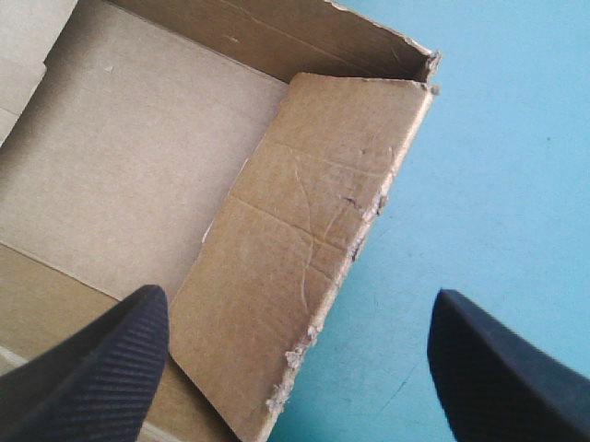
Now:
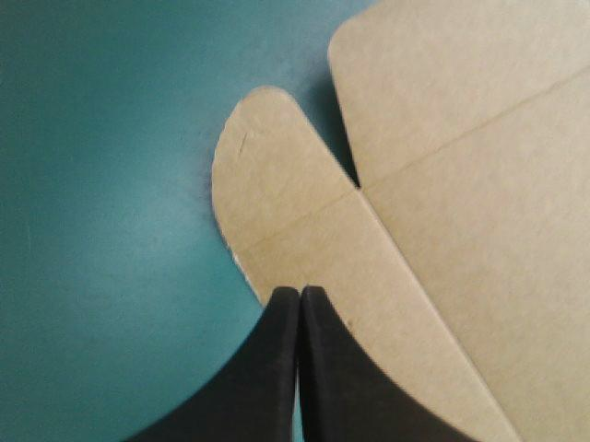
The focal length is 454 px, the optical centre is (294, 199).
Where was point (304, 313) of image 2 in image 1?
on the gripper
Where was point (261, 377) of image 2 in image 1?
on the gripper
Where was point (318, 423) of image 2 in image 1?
on the gripper
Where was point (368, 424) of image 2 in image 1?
on the gripper
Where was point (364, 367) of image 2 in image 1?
on the gripper
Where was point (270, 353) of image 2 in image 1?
on the gripper
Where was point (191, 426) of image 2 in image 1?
on the gripper
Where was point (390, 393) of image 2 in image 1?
on the gripper
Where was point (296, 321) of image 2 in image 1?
on the gripper
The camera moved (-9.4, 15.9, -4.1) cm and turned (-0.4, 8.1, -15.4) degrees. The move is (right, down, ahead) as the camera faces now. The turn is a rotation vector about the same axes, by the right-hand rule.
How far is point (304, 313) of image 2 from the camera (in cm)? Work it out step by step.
Match in image 1: it moves with the camera, so can't triangulate
Depth ≈ 10.2 cm
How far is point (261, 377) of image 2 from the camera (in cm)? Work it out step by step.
Match in image 1: it moves with the camera, so can't triangulate
Depth ≈ 7.7 cm
